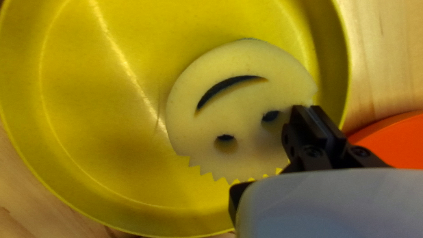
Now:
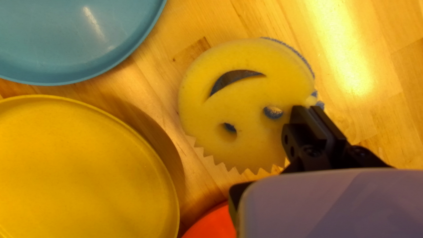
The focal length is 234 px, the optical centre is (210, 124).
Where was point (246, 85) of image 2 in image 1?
moved
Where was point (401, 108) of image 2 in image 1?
out of view
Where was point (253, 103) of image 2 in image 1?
moved
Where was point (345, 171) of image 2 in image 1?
on the gripper
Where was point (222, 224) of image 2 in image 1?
hidden
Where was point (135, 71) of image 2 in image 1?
out of view
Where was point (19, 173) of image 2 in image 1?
[105, 63]
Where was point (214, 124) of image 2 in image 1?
moved
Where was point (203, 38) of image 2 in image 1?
out of view
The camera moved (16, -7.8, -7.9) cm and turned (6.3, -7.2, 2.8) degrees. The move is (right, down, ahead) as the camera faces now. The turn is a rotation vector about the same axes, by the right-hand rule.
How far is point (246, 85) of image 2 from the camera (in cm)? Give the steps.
In image 1: it moved, so can't triangulate
Depth ≈ 15.1 cm
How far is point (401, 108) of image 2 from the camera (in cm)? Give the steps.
In image 1: out of view, so can't triangulate
Depth ≈ 23.4 cm
